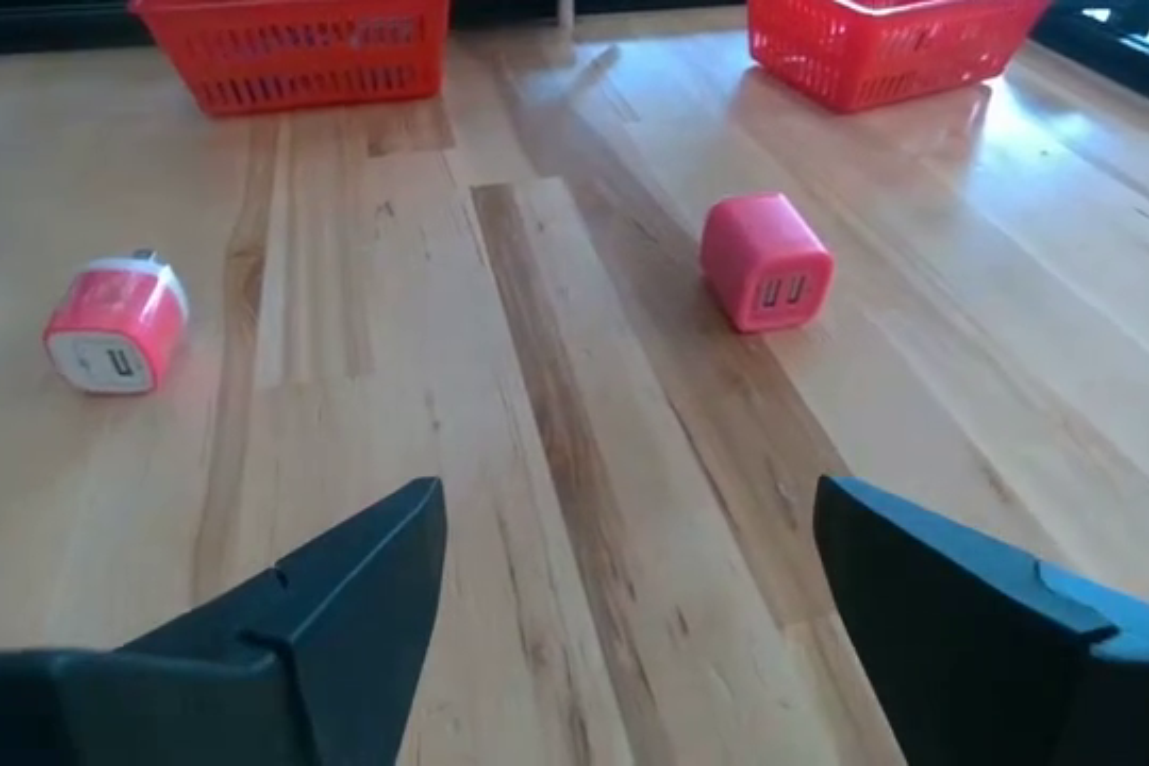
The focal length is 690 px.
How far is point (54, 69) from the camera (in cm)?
40.4
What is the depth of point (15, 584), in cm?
17.6
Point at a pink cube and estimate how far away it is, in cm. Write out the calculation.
Pixel: (769, 260)
Endpoints: (767, 194), (767, 330)
Apparent size = 330 - 194 = 136 px
Actual size ~ 4.9 cm
Distance from the camera = focal length * actual size / apparent size = 690 * 4.9 / 136 = 24.9 cm
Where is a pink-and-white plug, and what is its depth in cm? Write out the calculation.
Pixel: (113, 324)
Endpoints: (86, 392), (154, 255)
Apparent size = sqrt((154 - 86)**2 + (392 - 255)**2) = 153 px
Actual size ~ 4.9 cm
Distance from the camera = focal length * actual size / apparent size = 690 * 4.9 / 153 = 22.1 cm
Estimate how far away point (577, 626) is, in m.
0.17
